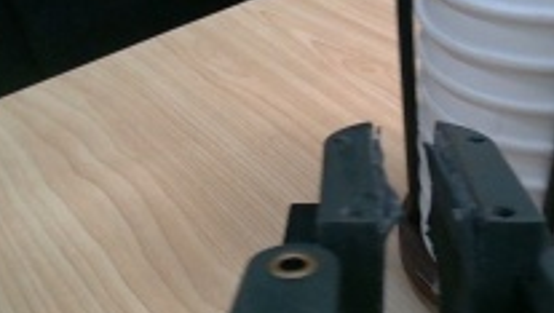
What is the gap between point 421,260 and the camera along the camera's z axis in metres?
0.24

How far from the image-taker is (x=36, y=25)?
1127mm

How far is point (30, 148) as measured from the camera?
377mm

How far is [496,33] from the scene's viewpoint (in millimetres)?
158

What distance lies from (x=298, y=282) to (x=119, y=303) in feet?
0.72

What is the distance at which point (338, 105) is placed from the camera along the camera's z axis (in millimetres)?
358

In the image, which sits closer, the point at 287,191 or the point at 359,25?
the point at 287,191

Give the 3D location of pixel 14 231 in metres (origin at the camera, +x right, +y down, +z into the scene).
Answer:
(-0.132, 0.038, 0.320)

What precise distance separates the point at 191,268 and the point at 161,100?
153mm

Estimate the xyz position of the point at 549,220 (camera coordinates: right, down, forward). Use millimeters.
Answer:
(88, 21, 177)

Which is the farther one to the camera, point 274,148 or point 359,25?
point 359,25

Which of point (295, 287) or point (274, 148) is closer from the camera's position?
point (295, 287)

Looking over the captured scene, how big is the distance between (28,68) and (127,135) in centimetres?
87.8

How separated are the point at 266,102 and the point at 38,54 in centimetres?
90.5

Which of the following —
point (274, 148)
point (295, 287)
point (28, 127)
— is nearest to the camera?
point (295, 287)

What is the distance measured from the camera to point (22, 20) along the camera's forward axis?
3.653 ft

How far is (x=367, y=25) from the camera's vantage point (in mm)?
434

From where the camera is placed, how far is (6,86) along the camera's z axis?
1.15m

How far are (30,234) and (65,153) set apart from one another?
0.07 m

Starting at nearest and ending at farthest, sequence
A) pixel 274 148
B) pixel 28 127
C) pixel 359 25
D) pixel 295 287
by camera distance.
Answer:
pixel 295 287, pixel 274 148, pixel 28 127, pixel 359 25

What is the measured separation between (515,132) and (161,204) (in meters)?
0.20

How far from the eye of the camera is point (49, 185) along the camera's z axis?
0.34 m

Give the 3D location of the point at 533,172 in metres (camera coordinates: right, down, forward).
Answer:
(0.082, 0.005, 0.176)
